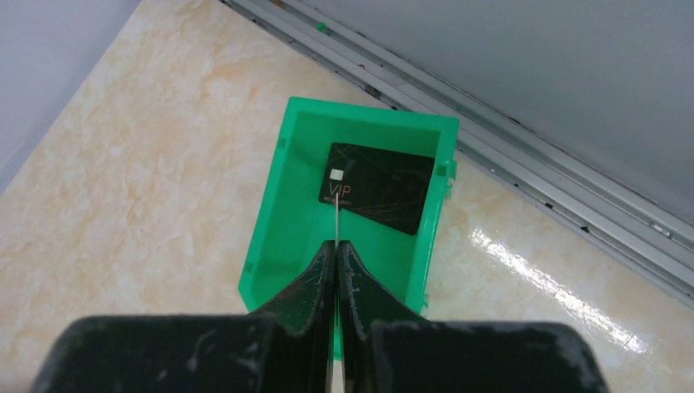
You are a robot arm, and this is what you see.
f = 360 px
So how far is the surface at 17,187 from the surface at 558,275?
Approx. 58.3 centimeters
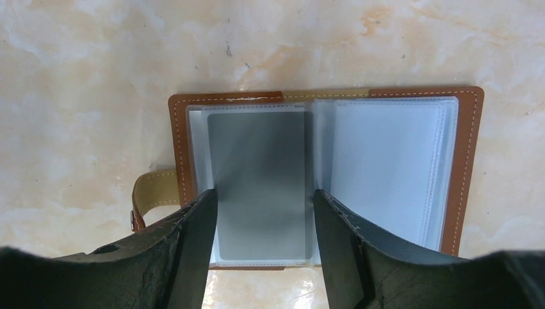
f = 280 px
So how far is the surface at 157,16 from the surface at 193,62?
Approx. 2.7 centimeters
